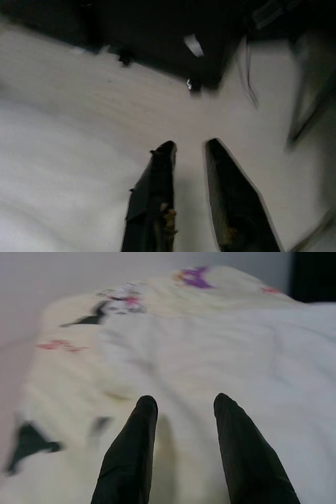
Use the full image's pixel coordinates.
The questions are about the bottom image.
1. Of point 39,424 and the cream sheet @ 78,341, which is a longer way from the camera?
the cream sheet @ 78,341
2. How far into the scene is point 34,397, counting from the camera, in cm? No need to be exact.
approximately 35 cm
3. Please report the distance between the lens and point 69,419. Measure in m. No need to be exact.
approximately 0.29 m
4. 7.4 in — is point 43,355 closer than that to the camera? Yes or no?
no
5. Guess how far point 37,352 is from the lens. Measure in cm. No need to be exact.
approximately 47 cm
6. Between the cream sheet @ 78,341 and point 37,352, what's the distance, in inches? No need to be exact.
approximately 4 in
